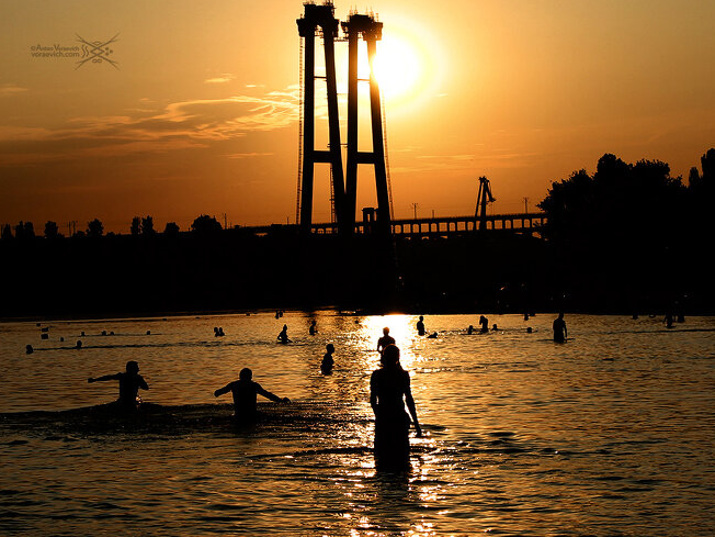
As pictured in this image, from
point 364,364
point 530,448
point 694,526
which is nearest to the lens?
point 694,526

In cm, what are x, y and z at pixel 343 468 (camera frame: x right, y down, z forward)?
(-26, 368, 2295)

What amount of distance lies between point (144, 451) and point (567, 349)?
158 feet

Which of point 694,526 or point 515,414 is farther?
point 515,414

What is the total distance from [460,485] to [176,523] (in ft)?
16.9

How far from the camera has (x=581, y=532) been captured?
1680 centimetres

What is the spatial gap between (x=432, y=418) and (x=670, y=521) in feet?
52.9

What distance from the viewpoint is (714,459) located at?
23.4m

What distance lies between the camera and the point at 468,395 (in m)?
41.5

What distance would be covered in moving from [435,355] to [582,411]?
119 feet

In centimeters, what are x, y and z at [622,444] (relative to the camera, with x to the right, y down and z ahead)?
(563, 372, 2665)

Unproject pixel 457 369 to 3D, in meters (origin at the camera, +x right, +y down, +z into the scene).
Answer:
(4.57, 4.60, 56.71)

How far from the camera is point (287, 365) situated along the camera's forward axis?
63948mm

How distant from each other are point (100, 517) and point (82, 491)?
2706 millimetres

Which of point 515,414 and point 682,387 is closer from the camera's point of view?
point 515,414

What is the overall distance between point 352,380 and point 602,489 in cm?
3087

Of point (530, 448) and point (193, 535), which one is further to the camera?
point (530, 448)

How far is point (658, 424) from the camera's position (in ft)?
100

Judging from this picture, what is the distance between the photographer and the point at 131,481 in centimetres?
2237

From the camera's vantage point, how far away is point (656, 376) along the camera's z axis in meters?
48.7

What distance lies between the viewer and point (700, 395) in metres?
38.6

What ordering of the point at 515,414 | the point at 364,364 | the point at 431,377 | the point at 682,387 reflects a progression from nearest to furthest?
the point at 515,414 → the point at 682,387 → the point at 431,377 → the point at 364,364

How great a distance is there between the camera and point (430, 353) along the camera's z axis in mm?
74169
